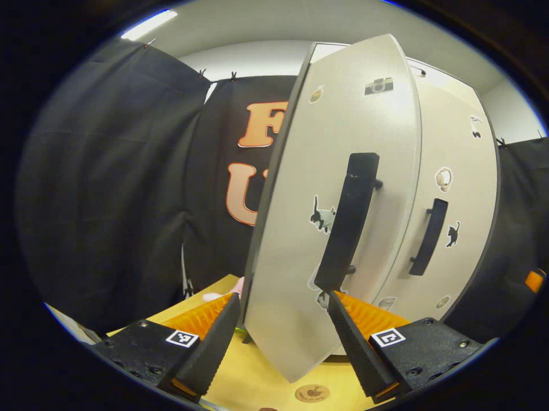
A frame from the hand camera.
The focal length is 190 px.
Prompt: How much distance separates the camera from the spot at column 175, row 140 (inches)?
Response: That's 30.0 in.

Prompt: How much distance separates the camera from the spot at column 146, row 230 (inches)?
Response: That's 27.0 in.

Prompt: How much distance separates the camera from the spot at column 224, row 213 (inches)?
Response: That's 34.2 in.

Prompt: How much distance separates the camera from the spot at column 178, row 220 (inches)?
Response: That's 33.8 in.

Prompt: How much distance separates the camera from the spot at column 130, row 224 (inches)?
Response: That's 23.7 in.

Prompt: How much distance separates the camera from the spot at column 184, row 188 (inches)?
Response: That's 34.3 in.

